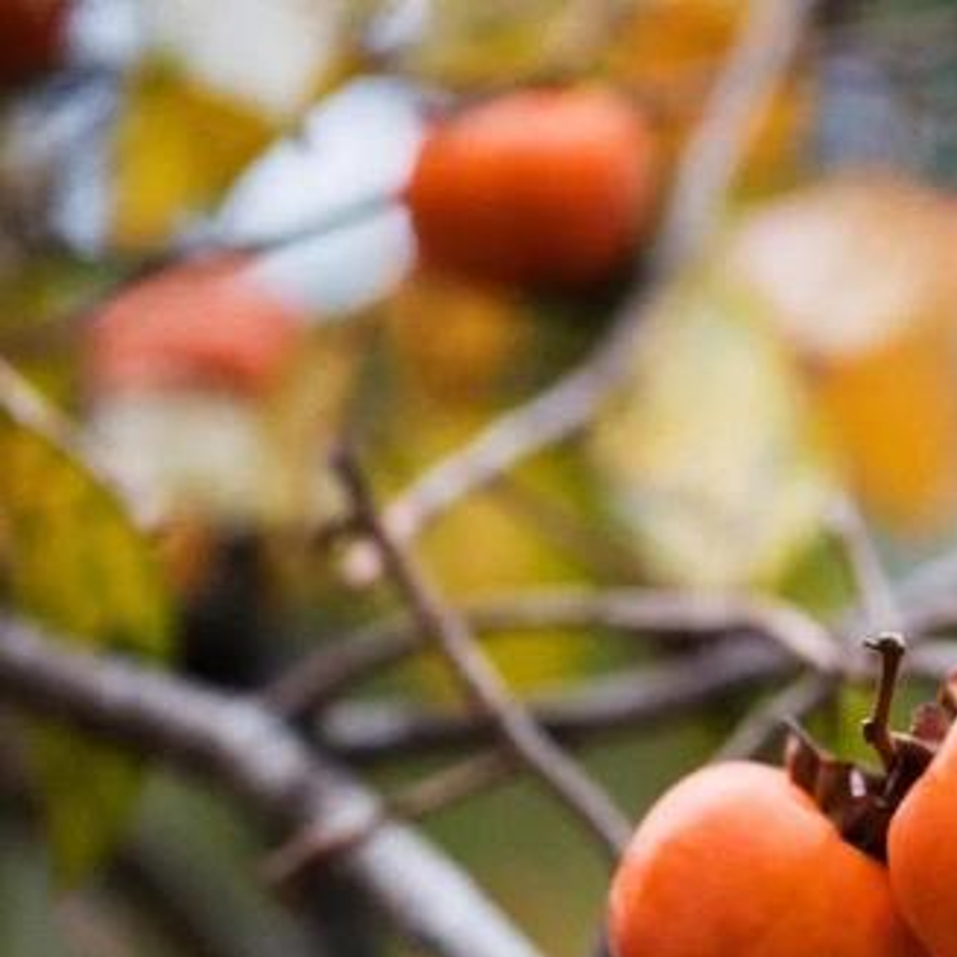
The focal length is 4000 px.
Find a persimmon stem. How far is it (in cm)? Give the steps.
Pixel: (885, 695)
Endpoints: (885, 771), (888, 633)
Size in pixels = √((888 − 885)² + (771 − 633)²) = 138 px
Actual size ≈ 2.5 cm
Depth = focal length × actual size / size in pixels = 4000 × 2.5 / 138 = 72.5 cm
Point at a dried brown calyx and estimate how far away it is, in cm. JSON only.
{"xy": [891, 747], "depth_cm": 74.8}
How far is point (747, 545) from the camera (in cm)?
119.7
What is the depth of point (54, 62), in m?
1.298
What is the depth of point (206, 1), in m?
1.178
